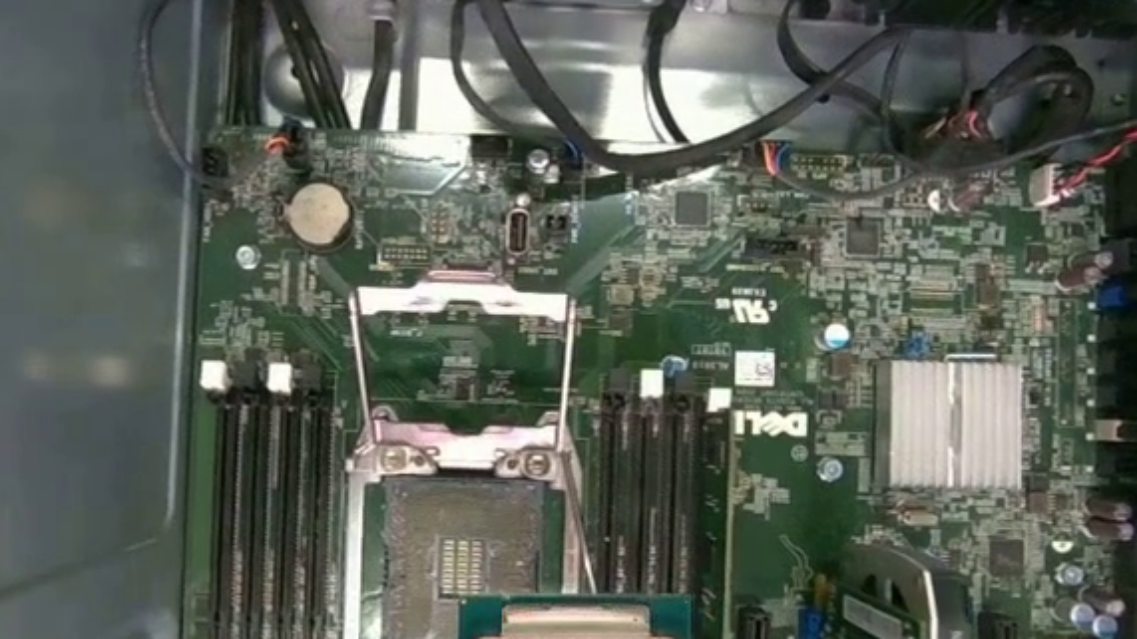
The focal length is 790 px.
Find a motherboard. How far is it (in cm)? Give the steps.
Pixel: (496, 369)
Opposite edges: (192, 451), (1119, 503)
Size in pixels = √((1119 - 192)² + (503 - 451)²) = 928 px
Actual size ≈ 31.0 cm
Depth = focal length × actual size / size in pixels = 790 × 31.0 / 928 = 26.4 cm
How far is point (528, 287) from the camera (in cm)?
26.5
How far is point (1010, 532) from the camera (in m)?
0.27
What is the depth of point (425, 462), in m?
0.26
